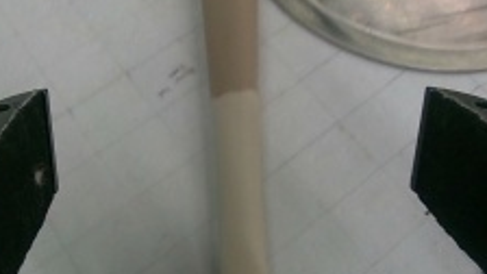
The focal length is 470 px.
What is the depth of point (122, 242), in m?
0.14
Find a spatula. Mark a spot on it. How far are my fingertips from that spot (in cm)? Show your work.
Where the fingertips would meet: pixel (221, 133), depth ~ 11.2 cm
Spatula: pixel (240, 153), depth ~ 14.7 cm
Ahead = object depth - fingertip depth = 14.7 - 11.2 = 3.5 cm
Right of the fingertips ~ 0.9 cm
Down from the fingertips ~ 0.9 cm
Distance = sqrt(ahead**2 + right**2 + down**2) = sqrt(3.5**2 + 0.9**2 + 0.9**2) = 3.7 cm
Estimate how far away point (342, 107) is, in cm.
16.0
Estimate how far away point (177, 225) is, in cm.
14.4
